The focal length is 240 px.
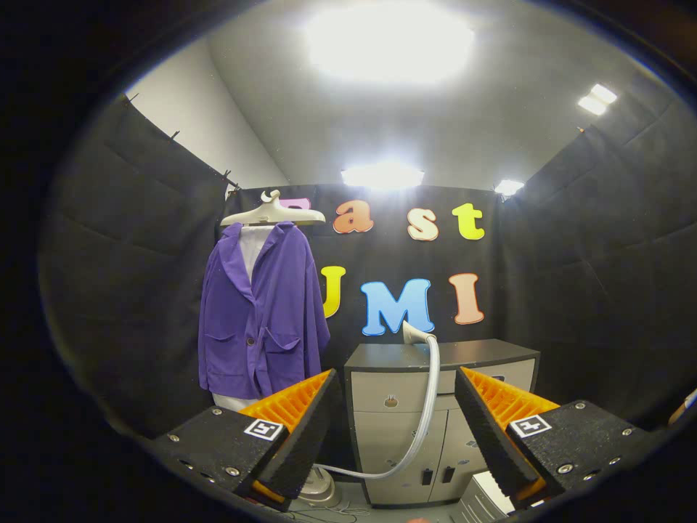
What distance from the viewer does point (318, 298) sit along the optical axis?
0.680m

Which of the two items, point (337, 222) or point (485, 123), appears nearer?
point (337, 222)

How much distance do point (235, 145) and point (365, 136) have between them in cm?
138.7

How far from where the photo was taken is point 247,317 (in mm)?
606

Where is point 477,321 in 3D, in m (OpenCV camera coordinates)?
(0.649, 0.354, 1.052)

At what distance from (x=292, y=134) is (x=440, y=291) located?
241.8 centimetres

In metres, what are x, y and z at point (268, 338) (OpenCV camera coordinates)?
(-0.219, 0.225, 0.578)

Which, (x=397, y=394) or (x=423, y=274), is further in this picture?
(x=423, y=274)

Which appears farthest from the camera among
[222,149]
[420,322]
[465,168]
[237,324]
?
[465,168]

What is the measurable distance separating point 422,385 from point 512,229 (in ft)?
3.743

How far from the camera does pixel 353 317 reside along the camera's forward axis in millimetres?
1120

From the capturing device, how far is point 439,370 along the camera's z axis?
1.647 ft

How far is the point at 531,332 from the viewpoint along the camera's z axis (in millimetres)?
864

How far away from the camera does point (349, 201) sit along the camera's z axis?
1.346m

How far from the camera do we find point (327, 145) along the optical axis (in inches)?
98.90

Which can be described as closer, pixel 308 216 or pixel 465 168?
pixel 308 216

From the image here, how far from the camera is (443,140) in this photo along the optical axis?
2.176 meters

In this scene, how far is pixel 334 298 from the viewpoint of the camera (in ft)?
3.804

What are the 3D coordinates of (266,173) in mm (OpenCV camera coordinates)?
(-1035, -1199, 2573)

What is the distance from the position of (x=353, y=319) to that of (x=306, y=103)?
2189 mm

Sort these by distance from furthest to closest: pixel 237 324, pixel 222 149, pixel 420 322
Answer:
pixel 222 149 > pixel 420 322 > pixel 237 324

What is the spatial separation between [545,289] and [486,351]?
0.561 meters

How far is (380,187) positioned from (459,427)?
1.392 meters
